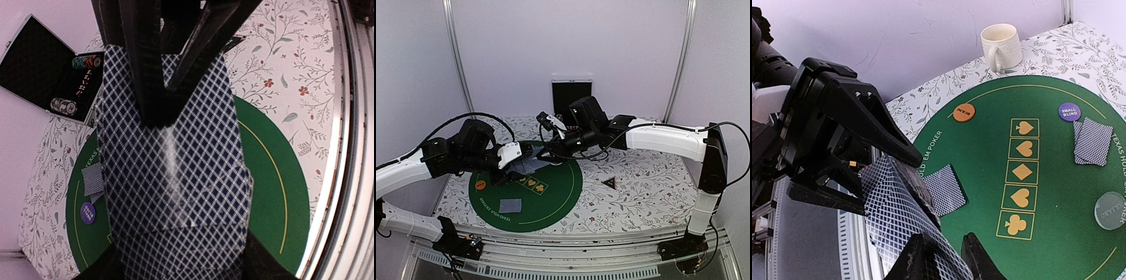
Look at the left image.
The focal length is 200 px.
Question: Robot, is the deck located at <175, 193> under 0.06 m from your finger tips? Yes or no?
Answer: yes

